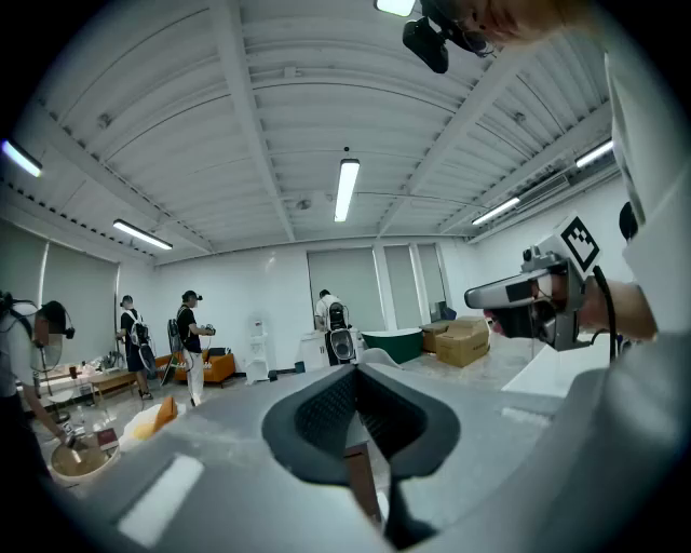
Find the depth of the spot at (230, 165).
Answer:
4.2ft
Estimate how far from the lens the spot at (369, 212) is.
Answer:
9.2ft
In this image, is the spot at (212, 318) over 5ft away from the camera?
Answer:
yes
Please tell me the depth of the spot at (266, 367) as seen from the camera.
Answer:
8.5ft
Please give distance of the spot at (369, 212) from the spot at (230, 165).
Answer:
7.3ft
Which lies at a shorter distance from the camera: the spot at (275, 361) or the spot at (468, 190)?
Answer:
the spot at (468, 190)
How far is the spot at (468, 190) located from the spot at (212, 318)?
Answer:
17.7ft
